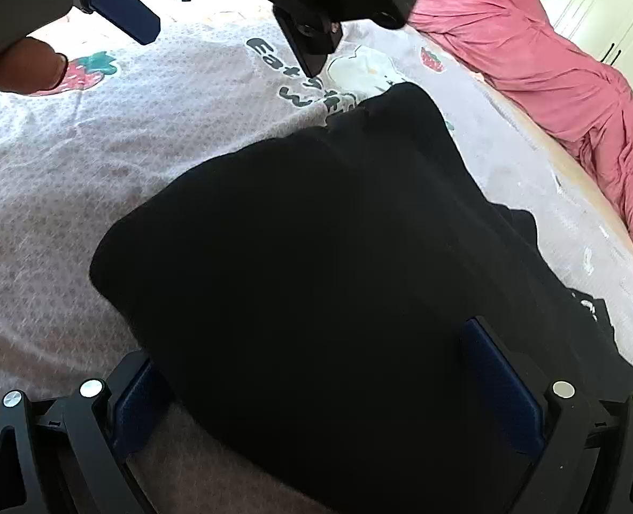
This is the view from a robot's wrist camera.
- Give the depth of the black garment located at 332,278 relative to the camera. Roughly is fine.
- 4 inches
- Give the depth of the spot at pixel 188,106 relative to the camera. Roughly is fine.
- 6 inches
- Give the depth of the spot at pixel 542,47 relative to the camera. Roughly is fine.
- 26 inches
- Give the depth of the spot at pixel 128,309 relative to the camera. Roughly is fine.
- 3 inches
